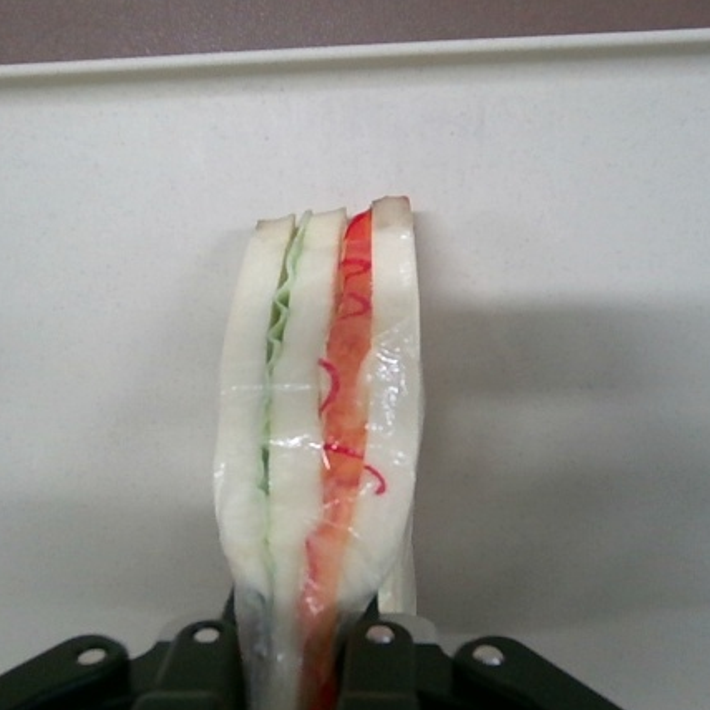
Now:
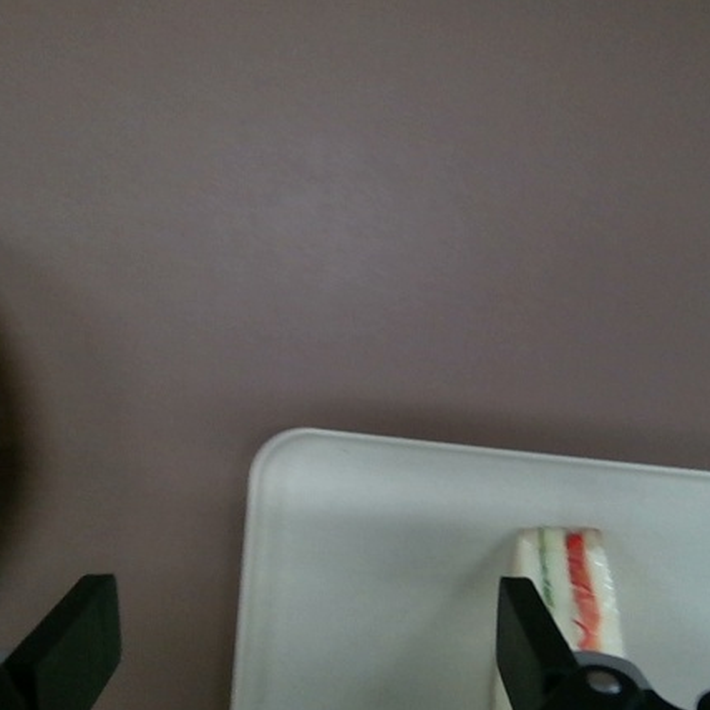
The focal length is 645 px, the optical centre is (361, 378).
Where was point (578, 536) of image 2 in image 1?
[365, 216]
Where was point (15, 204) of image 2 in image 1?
out of view
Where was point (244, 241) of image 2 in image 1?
out of view
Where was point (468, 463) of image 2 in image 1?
[142, 110]
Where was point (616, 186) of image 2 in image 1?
out of view
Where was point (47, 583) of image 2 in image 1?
out of view
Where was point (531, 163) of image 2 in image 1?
out of view
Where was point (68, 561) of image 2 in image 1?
out of view
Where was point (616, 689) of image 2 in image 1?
on the gripper
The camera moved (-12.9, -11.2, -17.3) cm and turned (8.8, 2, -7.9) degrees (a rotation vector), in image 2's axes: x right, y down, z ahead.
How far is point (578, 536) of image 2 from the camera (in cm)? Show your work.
Match in image 1: (365, 216)
Lens distortion: small
Without the rotation = (365, 216) rotated by (-8.8, -2, 7.9) degrees = (358, 318)
Disparity in x = 358 - 578 = -220 px
Pixels from centre = 358 - 361 = -3 px
Depth = (focal length · move right - pixels from centre · move ahead) / disparity = (645 · (-12.9) - (-3) · (-17.3)) / (-220) = (-8320.5 - 51.9) / (-220) = -8372.4 / (-220) = 38.1 cm
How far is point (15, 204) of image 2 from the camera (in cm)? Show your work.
Match in image 1: out of view, so can't triangulate
Estimated depth ≈ 37.9 cm
